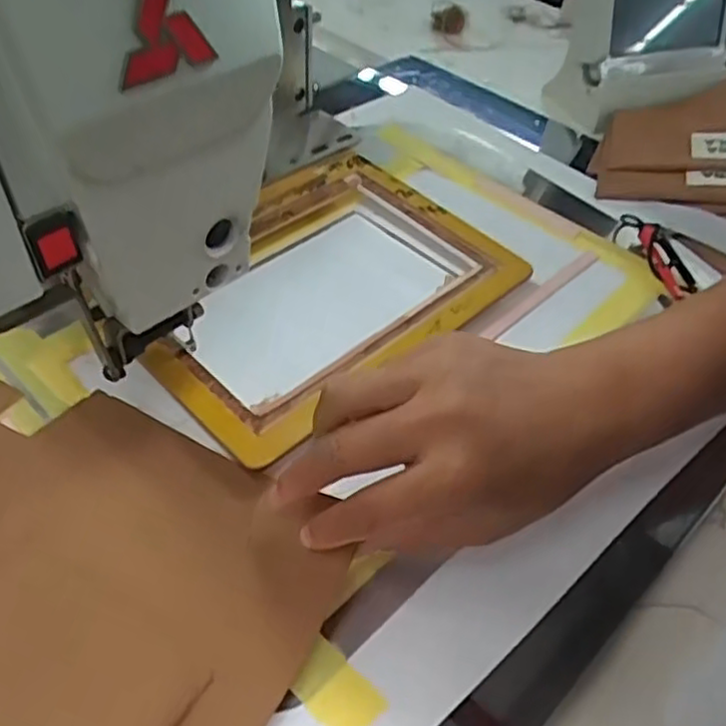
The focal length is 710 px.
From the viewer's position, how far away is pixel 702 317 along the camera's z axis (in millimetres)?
329

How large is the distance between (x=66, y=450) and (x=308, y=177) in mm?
244

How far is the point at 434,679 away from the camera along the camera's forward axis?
293mm

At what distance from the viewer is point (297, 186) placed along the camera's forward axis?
481 millimetres

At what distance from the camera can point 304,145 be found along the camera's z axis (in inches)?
19.70

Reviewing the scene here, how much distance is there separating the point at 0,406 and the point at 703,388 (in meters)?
0.350

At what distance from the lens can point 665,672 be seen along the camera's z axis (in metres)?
0.314

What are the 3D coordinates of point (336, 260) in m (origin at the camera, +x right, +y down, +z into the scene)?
(-0.018, -0.069, 0.475)

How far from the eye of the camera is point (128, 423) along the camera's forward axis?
1.228 feet

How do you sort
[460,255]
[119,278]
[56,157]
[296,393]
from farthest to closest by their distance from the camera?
1. [460,255]
2. [296,393]
3. [119,278]
4. [56,157]

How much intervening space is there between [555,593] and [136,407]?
0.234 metres

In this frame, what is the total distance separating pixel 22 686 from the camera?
0.916ft

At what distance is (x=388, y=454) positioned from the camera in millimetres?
274

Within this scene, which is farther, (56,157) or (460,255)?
(460,255)

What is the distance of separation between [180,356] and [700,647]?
0.291 m

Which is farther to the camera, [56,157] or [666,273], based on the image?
[666,273]

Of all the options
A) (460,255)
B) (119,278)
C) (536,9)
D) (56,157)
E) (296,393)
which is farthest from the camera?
(536,9)

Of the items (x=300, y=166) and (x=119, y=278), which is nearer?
(x=119, y=278)

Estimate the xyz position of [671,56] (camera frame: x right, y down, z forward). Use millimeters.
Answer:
(286, -284, 654)

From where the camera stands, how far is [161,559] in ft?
1.026

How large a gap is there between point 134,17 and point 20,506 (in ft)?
0.729

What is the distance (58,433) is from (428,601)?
0.204m

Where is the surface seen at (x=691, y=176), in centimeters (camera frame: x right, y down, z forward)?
(24.6, -14.0, 52.8)
